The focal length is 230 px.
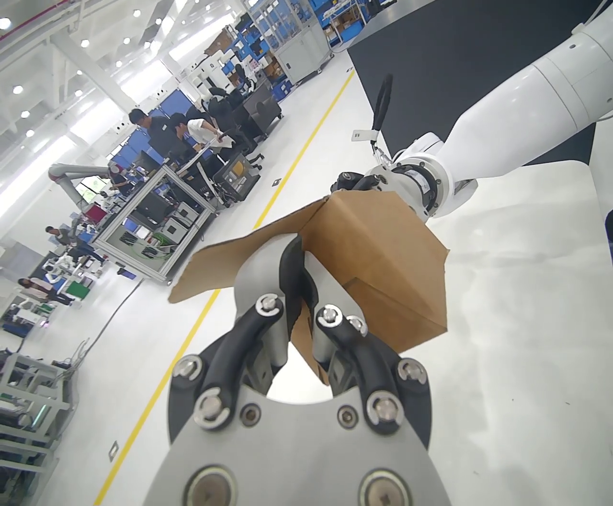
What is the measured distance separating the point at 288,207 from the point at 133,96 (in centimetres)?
679.7

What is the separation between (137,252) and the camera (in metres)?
2.598

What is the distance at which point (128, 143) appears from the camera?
6.240 meters

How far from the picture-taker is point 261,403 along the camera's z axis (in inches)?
2.64

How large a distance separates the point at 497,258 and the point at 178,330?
7.669ft

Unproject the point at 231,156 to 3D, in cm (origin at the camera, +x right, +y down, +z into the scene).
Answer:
(-88.8, -129.9, 298.8)

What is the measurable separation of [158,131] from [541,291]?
134.93 inches

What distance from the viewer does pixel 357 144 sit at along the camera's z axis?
7.118 ft

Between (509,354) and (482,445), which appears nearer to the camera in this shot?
(482,445)

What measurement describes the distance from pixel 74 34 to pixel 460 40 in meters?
8.410

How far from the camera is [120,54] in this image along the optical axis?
5.572 metres

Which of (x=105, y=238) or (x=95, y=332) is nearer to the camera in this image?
(x=105, y=238)

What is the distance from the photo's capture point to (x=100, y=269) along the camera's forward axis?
19.312ft

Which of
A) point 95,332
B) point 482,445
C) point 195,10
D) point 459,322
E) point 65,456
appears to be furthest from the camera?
point 195,10

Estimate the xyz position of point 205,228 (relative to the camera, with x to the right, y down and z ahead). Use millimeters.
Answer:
(-1304, -379, 3185)

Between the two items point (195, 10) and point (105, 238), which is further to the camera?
point (195, 10)

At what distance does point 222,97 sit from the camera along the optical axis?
3613mm

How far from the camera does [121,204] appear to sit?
2675 millimetres

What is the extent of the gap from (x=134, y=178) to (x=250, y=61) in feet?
18.337

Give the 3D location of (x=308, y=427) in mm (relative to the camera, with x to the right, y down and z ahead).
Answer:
(3, 48, 63)

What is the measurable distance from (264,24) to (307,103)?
2887mm

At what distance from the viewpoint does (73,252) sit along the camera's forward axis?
226.12 inches

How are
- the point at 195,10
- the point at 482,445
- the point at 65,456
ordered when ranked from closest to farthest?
the point at 482,445, the point at 65,456, the point at 195,10
